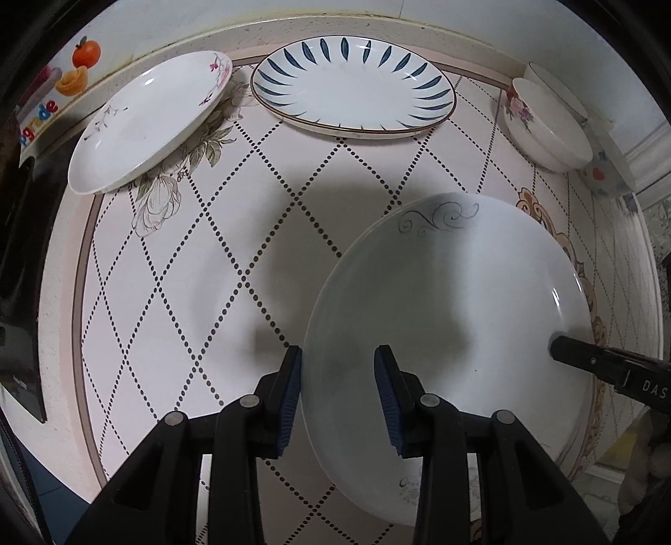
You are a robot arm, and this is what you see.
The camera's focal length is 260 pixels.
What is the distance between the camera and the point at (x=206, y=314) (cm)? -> roughly 14.5 cm
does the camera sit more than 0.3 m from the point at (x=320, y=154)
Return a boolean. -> false
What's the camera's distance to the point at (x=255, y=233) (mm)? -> roughly 158 mm
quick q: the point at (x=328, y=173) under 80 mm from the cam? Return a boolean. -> false
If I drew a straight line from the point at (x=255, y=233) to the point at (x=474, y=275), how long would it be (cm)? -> roughly 14.7 cm
